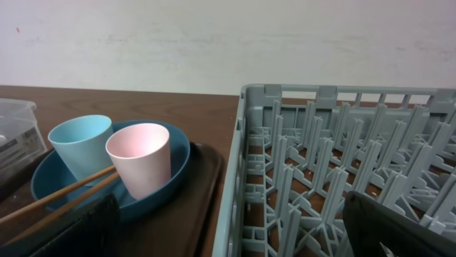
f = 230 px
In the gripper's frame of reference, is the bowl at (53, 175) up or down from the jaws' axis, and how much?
In the end effector's frame, the vertical correction needed to align with the bowl at (53, 175) is 4.5 inches down.
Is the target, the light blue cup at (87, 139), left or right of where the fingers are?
Easy: left.
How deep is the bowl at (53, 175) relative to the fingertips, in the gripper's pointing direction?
Around 7.0 inches forward.
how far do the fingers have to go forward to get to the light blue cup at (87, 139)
6.9 inches more.
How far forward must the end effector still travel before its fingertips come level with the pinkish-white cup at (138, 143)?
The pinkish-white cup at (138, 143) is 7.9 inches ahead.
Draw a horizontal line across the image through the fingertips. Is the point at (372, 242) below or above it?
In the image, the point at (372, 242) is below the fingertips.
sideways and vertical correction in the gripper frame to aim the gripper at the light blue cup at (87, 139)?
In the gripper's own frame, pointing the fingers straight at the light blue cup at (87, 139) calls for a shift of 6.6 inches left and 2.3 inches down.
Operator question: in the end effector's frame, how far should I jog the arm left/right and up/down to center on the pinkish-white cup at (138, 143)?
Move the gripper 4.7 inches left and 3.1 inches down.
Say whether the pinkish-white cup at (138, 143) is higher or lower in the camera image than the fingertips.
The pinkish-white cup at (138, 143) is higher in the camera image.
